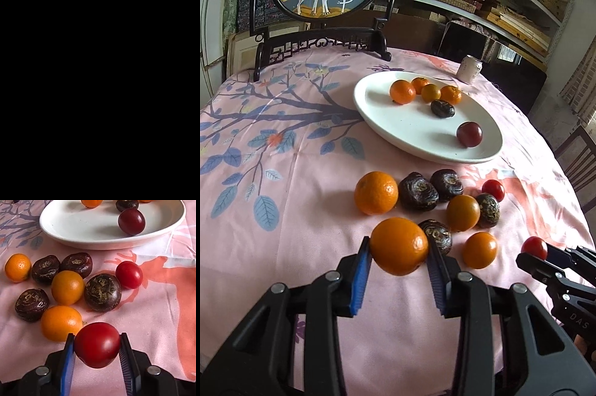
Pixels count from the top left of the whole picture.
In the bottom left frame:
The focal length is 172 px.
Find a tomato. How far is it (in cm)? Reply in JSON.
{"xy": [97, 344], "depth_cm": 10.3}
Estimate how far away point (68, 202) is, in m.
0.32
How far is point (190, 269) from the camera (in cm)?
19.0
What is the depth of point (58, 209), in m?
0.31
